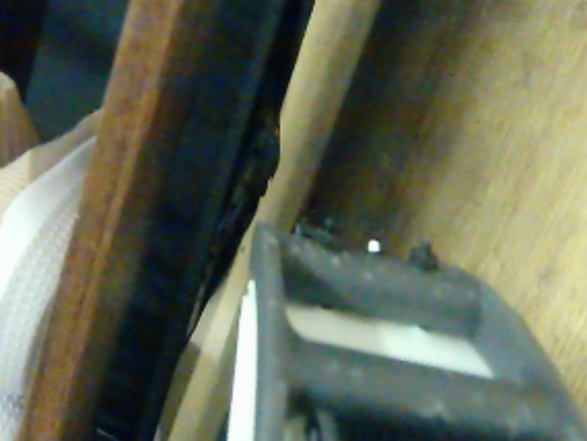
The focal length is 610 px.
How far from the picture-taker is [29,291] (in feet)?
0.440

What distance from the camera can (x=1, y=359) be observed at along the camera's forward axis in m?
0.140

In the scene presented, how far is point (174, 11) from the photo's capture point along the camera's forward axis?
10.3 cm

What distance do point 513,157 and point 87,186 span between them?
13.4 centimetres

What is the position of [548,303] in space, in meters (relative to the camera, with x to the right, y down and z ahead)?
(0.063, 0.020, 0.167)

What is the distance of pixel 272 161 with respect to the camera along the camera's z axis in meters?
0.541

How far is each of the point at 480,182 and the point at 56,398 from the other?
14.4 centimetres

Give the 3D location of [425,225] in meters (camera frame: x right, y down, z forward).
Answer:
(0.048, 0.002, 0.239)

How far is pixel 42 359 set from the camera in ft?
0.438

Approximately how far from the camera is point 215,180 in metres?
0.586

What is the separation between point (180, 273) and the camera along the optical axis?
600mm

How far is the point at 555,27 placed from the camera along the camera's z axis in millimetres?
193

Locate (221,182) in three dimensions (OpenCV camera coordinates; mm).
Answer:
(-73, -35, 587)

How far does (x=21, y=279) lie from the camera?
0.134 meters
